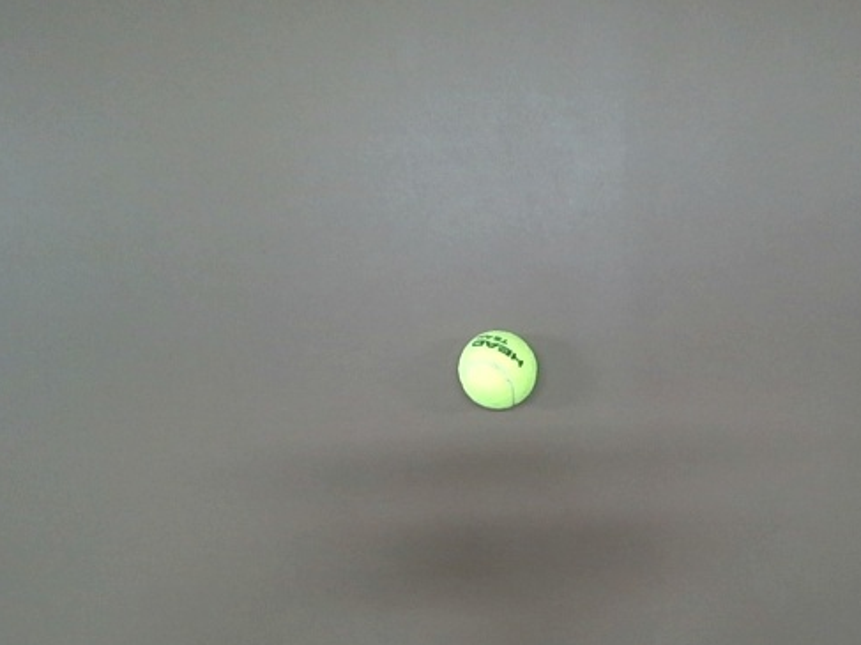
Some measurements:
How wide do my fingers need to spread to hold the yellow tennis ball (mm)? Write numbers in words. Sixty-two millimetres
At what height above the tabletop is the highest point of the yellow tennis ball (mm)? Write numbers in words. Fifty-four millimetres
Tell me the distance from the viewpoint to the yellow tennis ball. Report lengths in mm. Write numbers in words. Five hundred sixty millimetres
